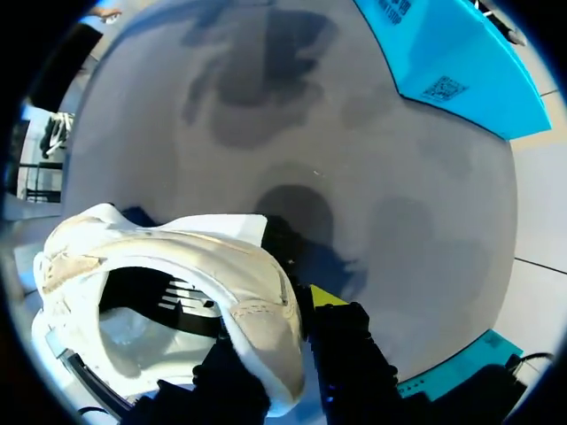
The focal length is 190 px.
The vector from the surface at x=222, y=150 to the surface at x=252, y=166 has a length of 33 mm.
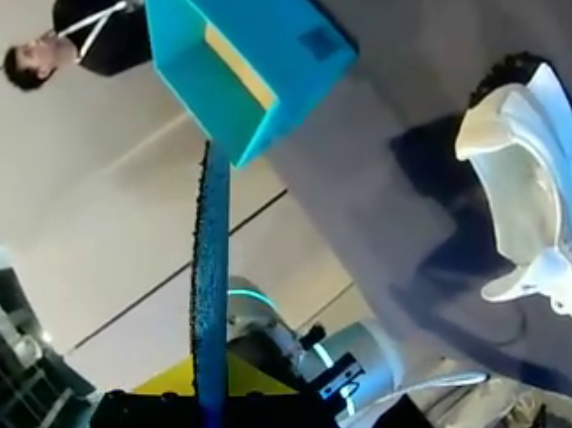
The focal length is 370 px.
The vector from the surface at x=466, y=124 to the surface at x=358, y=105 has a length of 279 mm.
